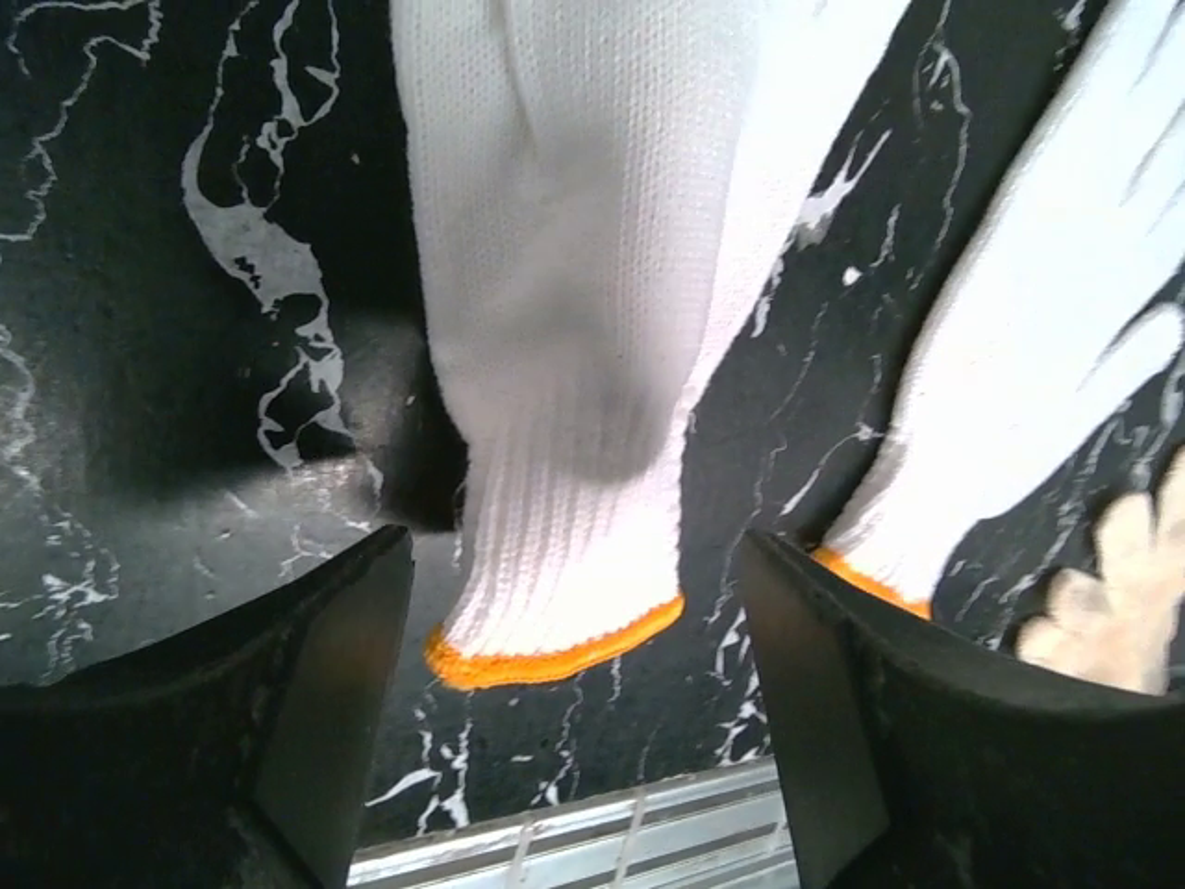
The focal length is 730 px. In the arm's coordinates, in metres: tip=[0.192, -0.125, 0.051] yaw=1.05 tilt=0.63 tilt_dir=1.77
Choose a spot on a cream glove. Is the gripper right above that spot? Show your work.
Cream glove: pixel (1030, 350)
Spot straight below the gripper: (569, 536)
Offset right in the picture: about 0.194 m
Offset up in the picture: about 0.002 m
Picture right, in the arm's axes = (cos(yaw), sin(yaw)) = (cos(1.05), sin(1.05)) = (0.498, 0.867)
Picture up, in the arm's axes = (-sin(yaw), cos(yaw)) = (-0.867, 0.498)
Move = offset right * picture right + offset up * picture up = 0.194 * (0.498, 0.867) + 0.002 * (-0.867, 0.498) = (0.095, 0.169) m
Goal = tip + move = (0.192, -0.125) + (0.095, 0.169) = (0.287, 0.044) m
Length of the move = sqrt(0.095^2 + 0.169^2) = 0.194 m
Lined up (within 0.02 m)? 0.194 >= 0.02, so no
